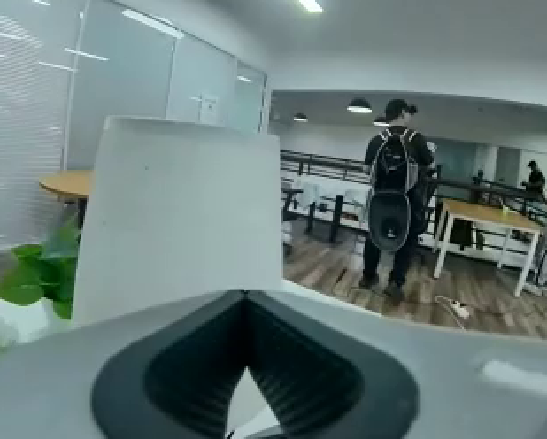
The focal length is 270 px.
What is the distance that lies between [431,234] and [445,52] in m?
2.40

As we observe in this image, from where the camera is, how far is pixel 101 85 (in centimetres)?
184.9

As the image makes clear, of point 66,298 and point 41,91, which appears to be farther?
point 41,91

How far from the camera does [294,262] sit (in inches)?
105.29

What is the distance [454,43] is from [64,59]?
14.368 ft

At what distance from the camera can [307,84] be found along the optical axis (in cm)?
356.3

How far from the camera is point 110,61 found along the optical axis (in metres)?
1.83

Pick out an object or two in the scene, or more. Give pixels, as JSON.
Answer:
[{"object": "shade", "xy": [177, 218]}]

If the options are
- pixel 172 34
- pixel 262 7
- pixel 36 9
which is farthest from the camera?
pixel 262 7

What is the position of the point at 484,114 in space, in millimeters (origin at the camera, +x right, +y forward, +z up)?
(3463, 3569, 1500)

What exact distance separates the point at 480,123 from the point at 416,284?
10.173 ft

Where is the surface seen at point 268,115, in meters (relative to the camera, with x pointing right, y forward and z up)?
(-0.063, 4.009, 1.634)

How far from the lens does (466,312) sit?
78.47 inches

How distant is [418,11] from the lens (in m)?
2.68

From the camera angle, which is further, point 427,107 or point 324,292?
point 427,107

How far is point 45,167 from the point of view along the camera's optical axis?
66.12 inches

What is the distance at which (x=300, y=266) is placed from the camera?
261.0cm

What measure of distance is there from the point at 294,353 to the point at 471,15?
14.295ft
